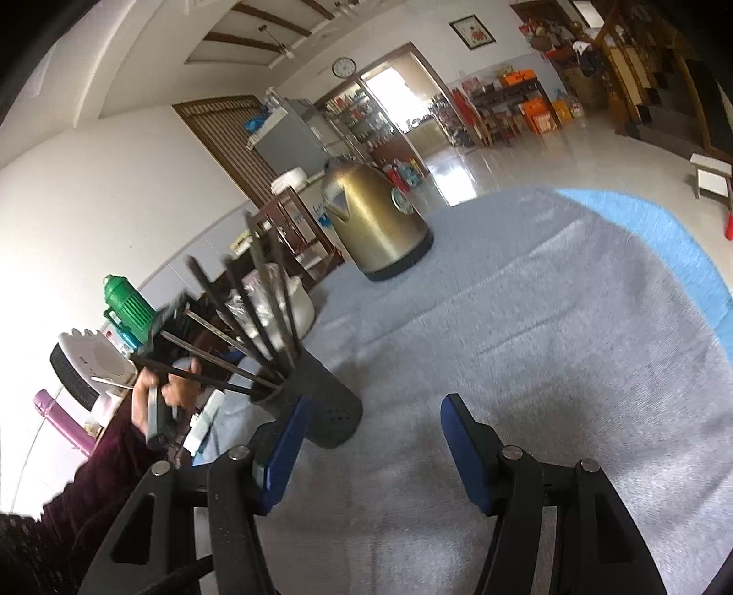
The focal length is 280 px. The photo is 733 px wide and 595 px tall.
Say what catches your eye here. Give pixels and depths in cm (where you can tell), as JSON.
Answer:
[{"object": "gold kettle", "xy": [375, 219], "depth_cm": 43.8}, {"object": "dark round holder", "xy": [330, 407], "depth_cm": 26.1}, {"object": "table", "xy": [663, 238]}, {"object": "pale grey cloth", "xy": [527, 329], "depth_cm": 23.9}, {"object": "utensils", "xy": [257, 320]}]

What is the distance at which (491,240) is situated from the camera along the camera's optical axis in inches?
15.16

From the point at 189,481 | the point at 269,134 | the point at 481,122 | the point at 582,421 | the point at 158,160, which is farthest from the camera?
the point at 481,122

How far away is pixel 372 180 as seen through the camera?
1.386 feet

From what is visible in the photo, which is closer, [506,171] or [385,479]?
[385,479]

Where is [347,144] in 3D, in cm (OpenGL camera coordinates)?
(-29.4, 224.7, -304.1)

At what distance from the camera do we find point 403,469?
21.6cm

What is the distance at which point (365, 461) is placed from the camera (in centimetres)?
24.7

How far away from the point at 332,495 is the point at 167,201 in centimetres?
219.7

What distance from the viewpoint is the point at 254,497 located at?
0.221 feet

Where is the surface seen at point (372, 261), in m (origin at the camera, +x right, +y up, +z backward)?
(0.002, 0.107, -0.484)

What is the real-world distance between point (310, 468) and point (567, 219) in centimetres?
45.4

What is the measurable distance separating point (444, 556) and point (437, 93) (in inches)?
192.31

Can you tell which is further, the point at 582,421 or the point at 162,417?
the point at 162,417

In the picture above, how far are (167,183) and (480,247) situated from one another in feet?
7.392

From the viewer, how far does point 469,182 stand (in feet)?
8.098

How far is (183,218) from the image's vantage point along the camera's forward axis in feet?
5.308

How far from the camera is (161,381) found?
0.252 m
